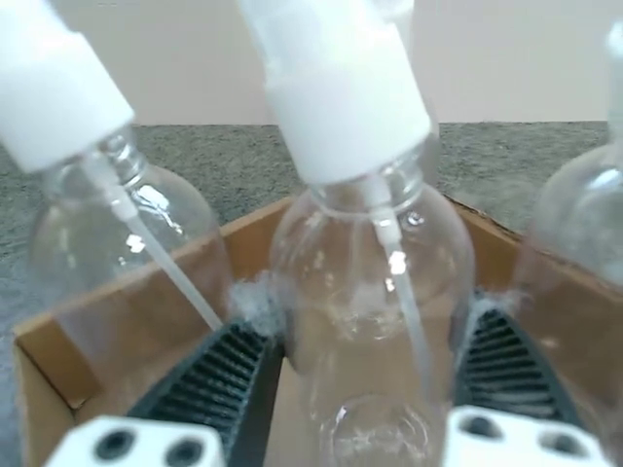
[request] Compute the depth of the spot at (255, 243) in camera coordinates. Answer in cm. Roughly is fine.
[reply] It's about 18 cm away.
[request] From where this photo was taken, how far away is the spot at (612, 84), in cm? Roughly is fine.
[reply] The depth is 27 cm.
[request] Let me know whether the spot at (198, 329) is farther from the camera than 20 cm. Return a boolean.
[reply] False
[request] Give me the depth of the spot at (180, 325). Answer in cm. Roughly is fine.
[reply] I'd estimate 10 cm.
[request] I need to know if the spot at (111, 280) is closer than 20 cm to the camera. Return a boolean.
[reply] True
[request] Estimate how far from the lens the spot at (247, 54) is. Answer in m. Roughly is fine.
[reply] About 0.30 m.
